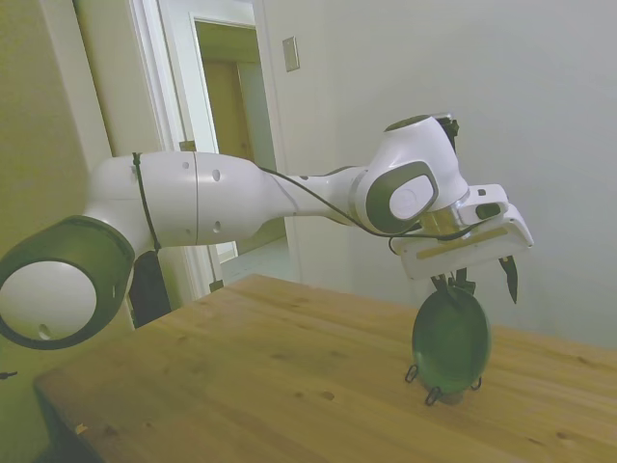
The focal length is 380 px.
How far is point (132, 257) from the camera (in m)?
0.371
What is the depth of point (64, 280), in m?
0.318
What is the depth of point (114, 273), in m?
0.348
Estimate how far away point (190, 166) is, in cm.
40.8
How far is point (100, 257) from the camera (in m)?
0.341
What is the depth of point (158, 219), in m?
0.394
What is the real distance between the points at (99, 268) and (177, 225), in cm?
9.0
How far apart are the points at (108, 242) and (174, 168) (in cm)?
10.0
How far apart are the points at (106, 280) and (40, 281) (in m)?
0.048
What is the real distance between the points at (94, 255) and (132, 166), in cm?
10.3
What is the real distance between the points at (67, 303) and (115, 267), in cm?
4.8
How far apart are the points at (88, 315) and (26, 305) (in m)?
0.045
